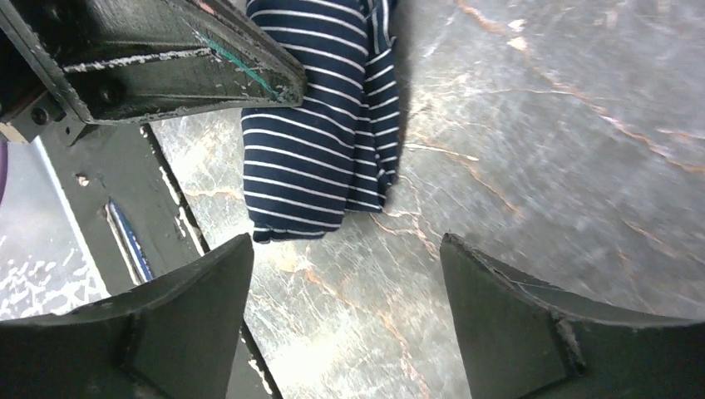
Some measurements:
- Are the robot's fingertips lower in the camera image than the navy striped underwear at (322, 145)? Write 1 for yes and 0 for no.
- 1
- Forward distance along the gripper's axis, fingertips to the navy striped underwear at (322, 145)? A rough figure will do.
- approx. 3 centimetres
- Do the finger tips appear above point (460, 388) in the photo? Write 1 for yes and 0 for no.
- 1
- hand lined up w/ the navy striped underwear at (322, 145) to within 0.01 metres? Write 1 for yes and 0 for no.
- 0
